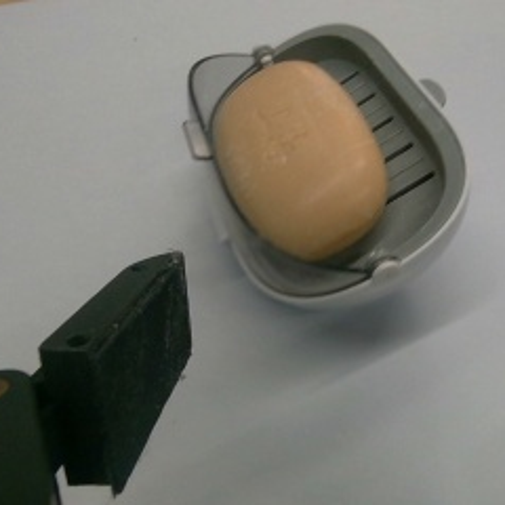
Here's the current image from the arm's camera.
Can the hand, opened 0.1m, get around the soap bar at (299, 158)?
Yes

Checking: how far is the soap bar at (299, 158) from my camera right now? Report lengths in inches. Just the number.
6.2

